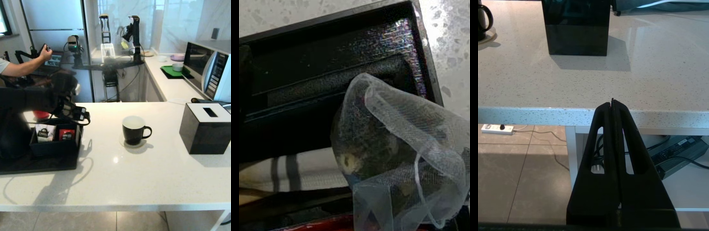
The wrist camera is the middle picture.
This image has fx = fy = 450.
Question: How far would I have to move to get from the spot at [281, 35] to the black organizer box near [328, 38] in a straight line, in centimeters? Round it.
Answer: 2 cm

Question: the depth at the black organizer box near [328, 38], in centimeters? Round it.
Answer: 22 cm

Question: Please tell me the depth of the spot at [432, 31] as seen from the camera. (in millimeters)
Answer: 225 mm

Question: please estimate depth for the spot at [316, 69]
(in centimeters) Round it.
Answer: 22 cm

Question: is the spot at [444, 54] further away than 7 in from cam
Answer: yep

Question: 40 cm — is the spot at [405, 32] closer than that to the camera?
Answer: yep

